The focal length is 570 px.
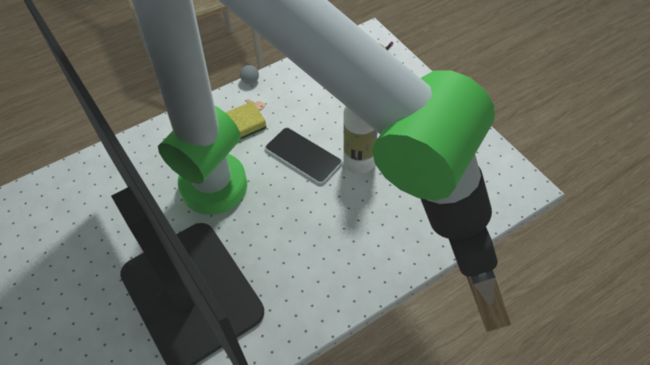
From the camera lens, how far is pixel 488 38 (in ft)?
8.566

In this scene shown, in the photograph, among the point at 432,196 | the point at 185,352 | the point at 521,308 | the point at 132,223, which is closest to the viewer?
the point at 432,196

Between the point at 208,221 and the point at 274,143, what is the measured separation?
20.2 centimetres

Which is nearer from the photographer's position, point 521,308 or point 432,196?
point 432,196

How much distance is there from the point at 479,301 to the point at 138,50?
2.266m

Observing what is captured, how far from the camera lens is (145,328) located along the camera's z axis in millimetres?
905

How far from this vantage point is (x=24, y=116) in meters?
2.410

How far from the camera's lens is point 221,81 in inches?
98.40

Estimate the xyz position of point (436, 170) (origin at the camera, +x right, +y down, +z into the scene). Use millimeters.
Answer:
(108, -12, 556)

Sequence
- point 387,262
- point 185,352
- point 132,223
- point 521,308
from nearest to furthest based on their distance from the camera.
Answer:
point 132,223, point 185,352, point 387,262, point 521,308

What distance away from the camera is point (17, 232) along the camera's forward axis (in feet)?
3.321

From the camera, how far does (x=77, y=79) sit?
62.1 cm

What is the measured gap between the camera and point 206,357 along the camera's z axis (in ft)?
2.864

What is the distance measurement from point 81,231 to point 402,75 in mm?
700

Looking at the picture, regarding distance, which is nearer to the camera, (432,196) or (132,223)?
(432,196)

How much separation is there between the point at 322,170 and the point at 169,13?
45.8cm

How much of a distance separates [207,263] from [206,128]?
233mm

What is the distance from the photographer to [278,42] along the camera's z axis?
0.574m

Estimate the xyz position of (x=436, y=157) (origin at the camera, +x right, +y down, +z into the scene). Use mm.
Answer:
(105, -24, 541)

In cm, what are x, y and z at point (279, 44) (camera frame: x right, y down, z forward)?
(-4.6, -13.9, 57.7)

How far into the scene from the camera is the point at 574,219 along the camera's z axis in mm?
2053

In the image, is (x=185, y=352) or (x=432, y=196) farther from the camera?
(x=185, y=352)

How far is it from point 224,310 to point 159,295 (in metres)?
0.111
